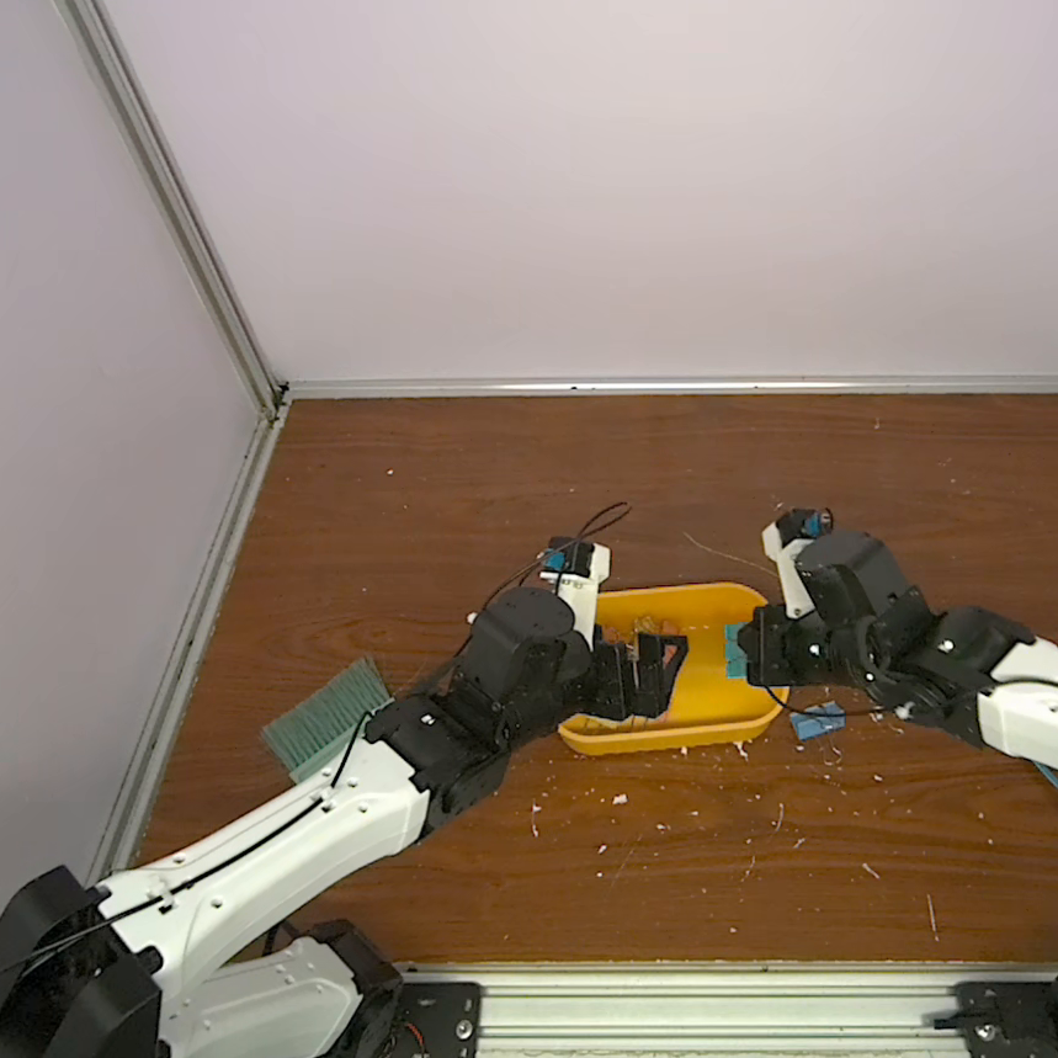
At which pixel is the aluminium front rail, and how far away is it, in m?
(717, 1030), 0.759 m
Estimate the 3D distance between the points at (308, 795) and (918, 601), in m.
0.420
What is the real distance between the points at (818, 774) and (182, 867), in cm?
60.3
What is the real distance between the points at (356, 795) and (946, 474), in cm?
85.1
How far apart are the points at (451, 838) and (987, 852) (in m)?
0.509
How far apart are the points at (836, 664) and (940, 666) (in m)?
0.110
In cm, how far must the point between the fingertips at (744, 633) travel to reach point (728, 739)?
14.2
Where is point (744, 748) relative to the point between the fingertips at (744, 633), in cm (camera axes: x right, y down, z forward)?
0.9, 13.1, 7.9
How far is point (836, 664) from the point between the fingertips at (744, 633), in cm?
16.3
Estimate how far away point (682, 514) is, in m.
1.109
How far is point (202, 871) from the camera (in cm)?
46.7
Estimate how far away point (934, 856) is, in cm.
83.9
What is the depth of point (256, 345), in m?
1.217
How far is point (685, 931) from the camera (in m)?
0.805
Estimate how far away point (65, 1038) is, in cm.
40.3
